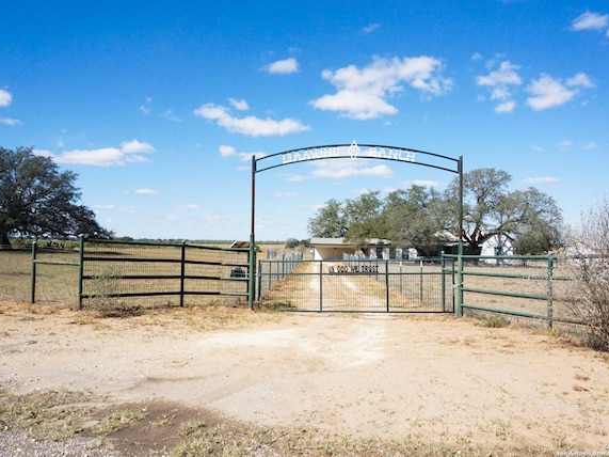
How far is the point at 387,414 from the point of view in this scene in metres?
4.93

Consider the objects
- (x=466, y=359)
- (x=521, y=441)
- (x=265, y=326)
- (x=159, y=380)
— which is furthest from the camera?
(x=265, y=326)

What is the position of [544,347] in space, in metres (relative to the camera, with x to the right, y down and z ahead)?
(4.47, 2.22, 8.16)

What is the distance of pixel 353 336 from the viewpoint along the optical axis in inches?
369

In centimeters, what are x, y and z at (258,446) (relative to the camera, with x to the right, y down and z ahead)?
(-43, 207, 417)

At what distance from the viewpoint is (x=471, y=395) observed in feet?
18.1

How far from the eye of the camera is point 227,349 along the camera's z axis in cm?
795

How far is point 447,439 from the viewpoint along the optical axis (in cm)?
432

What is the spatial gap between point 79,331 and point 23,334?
38.7 inches

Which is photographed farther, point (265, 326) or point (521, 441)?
point (265, 326)

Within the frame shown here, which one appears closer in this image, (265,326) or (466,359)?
(466,359)

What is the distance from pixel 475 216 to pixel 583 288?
2043 inches

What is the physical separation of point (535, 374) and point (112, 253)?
1089 centimetres

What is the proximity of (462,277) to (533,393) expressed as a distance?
6637mm

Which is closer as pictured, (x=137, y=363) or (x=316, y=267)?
(x=137, y=363)

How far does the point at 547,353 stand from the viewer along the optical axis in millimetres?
7676

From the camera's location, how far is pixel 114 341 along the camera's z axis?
335 inches

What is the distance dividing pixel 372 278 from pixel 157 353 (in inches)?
893

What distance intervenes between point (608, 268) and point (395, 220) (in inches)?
2154

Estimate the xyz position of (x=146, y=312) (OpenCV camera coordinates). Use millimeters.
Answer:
(-4200, 2232, 11729)

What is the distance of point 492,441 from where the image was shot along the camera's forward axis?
4.27 meters

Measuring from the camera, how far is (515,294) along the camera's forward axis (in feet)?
33.0

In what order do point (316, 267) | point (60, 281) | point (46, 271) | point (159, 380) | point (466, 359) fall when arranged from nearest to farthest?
point (159, 380), point (466, 359), point (60, 281), point (46, 271), point (316, 267)
